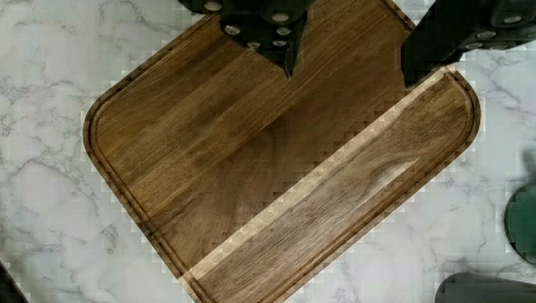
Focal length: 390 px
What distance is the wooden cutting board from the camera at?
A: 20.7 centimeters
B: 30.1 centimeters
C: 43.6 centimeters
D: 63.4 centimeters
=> C
